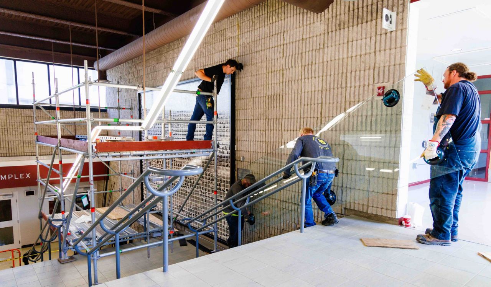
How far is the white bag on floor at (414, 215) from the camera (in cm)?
326.0
